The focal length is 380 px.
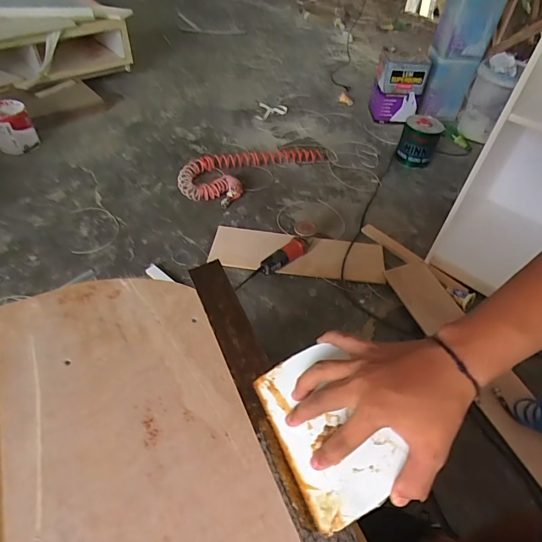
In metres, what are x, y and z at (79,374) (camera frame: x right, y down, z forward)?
(-0.209, 0.113, 0.419)

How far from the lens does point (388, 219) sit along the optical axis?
1682 mm

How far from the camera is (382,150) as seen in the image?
2077 millimetres

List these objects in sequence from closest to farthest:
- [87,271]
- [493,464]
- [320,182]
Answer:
1. [493,464]
2. [87,271]
3. [320,182]

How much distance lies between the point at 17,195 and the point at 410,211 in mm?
1742

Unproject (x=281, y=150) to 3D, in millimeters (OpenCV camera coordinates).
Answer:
(53, -632, 2000)

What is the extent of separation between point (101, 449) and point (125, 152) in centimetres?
182.9

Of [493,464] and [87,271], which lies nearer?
[493,464]

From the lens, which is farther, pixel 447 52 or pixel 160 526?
pixel 447 52

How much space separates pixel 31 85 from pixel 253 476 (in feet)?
8.449

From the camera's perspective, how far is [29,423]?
1.253 ft

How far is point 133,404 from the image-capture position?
0.399m

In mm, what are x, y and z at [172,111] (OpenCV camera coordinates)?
(-586, -950, 2281)

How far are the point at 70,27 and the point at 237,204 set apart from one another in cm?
165.8

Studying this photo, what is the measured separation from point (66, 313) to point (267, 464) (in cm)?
30.1

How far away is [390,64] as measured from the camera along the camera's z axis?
202.5cm

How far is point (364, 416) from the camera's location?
30.3 centimetres

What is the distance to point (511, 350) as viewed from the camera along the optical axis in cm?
30.4

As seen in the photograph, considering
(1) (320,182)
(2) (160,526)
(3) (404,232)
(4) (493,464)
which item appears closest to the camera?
(2) (160,526)

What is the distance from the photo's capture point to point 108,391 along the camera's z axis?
0.406 meters

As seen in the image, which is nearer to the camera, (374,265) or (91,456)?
(91,456)

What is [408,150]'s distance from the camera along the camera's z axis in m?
1.946

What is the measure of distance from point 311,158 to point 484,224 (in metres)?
0.870
